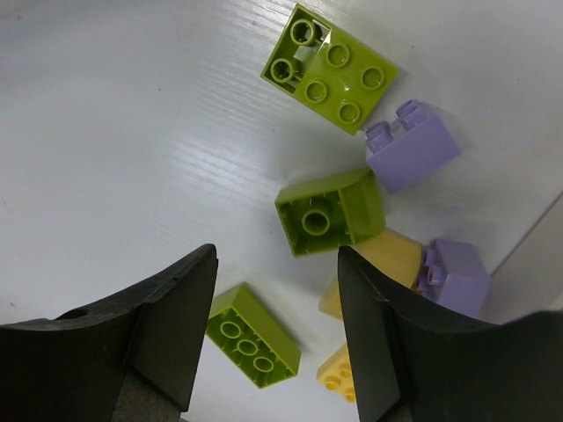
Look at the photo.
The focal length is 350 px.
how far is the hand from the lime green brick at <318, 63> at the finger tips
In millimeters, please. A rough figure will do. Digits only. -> 79
